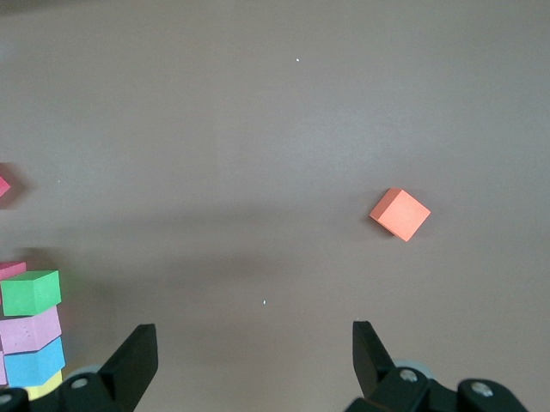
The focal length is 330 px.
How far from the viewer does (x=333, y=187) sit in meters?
0.583

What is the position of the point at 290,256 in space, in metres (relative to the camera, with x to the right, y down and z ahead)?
(0.023, 0.088, 0.598)

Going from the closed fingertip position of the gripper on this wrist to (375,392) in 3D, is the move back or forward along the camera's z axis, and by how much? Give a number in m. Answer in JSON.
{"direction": "back", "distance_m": 0.065}

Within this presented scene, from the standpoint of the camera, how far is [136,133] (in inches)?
22.99

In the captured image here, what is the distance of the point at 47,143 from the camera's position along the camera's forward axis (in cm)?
59.1

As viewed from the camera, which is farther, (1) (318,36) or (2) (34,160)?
(2) (34,160)

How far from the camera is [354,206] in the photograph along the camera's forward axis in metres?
0.585

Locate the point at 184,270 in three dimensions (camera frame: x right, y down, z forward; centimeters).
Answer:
(-16.9, 11.6, 60.6)

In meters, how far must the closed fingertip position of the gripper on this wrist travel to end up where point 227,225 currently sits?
0.440

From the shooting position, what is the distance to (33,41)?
575 mm

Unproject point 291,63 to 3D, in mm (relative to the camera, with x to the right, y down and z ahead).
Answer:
(25, -244, 564)

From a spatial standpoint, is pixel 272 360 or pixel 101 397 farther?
pixel 272 360

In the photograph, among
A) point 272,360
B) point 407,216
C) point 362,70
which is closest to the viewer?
point 407,216

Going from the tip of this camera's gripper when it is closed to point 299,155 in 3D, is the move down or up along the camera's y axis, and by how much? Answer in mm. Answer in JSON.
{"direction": "up", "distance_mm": 150}

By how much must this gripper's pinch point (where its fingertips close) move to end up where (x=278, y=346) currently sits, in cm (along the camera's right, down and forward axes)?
(1.4, 19.9, 45.2)

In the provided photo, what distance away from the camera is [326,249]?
1.951 ft

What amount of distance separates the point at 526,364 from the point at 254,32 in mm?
766

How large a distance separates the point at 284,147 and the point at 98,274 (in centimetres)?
41.4

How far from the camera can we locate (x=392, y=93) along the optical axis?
1.849 ft

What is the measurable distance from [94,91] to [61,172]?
157mm

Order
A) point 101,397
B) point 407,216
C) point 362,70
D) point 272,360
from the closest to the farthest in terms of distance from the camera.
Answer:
1. point 101,397
2. point 407,216
3. point 362,70
4. point 272,360

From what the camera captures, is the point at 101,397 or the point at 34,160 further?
the point at 34,160

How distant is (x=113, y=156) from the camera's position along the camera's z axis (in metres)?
0.590

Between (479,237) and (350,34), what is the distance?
1.367 feet

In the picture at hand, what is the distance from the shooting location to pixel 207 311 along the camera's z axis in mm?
612

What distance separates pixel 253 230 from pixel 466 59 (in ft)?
1.520

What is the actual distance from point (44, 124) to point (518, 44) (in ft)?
2.714
